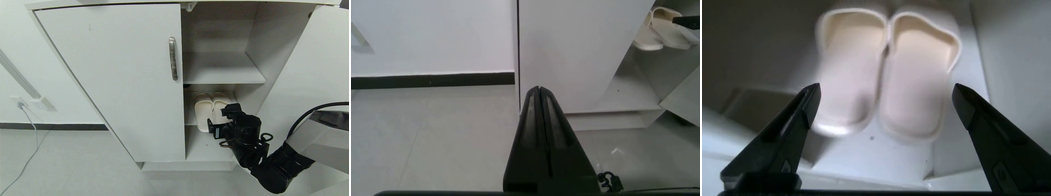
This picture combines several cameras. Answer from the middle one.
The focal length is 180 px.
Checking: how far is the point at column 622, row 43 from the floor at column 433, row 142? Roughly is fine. Straight line: 72 cm.
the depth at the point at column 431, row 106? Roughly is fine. It's about 78 cm away.
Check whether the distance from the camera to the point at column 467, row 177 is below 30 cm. no
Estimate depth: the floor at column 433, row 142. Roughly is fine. Roughly 69 cm.
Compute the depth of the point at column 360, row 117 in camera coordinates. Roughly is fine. About 75 cm.
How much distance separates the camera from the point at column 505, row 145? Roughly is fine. Around 69 cm.
